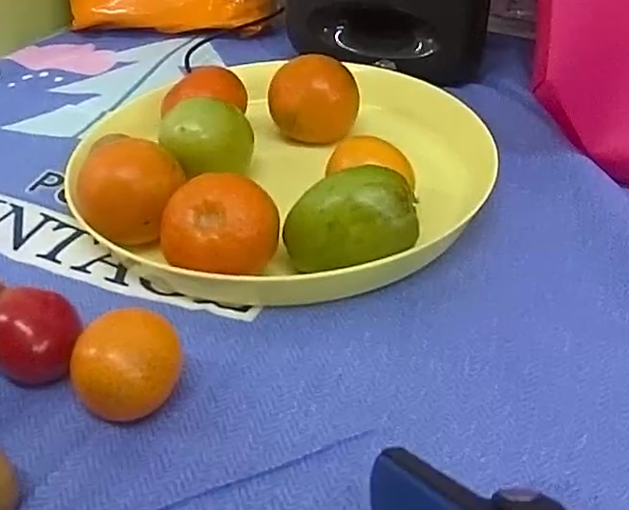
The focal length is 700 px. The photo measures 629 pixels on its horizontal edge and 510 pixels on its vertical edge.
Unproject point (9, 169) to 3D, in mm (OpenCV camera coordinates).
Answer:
(-146, -43, 319)

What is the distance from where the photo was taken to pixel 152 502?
172 mm

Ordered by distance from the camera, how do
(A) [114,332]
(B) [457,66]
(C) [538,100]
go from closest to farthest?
(A) [114,332]
(C) [538,100]
(B) [457,66]

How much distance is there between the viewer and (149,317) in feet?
0.653

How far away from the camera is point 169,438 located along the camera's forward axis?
191mm

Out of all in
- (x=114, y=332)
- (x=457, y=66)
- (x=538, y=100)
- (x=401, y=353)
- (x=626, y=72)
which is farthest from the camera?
(x=457, y=66)

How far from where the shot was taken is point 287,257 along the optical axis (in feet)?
0.847

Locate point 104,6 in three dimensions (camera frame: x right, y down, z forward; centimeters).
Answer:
(-13.9, -17.5, 45.7)

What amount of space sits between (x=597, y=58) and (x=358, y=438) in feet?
0.661

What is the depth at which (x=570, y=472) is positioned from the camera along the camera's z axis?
0.186 metres

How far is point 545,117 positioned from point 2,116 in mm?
299

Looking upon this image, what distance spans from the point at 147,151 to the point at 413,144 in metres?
0.134

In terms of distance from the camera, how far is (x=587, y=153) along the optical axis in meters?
0.309

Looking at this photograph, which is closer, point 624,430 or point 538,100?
point 624,430

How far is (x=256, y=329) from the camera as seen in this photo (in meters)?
0.235

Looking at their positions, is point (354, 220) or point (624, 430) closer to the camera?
point (624, 430)

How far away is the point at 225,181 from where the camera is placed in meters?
0.239

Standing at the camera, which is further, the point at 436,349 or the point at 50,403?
the point at 436,349

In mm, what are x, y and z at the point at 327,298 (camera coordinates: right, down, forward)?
(5, 15, 243)

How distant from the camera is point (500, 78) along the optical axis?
40.4cm

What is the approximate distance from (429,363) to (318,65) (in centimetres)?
16.4

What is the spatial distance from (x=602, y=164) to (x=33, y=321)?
25.2 cm

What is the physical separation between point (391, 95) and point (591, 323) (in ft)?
0.554
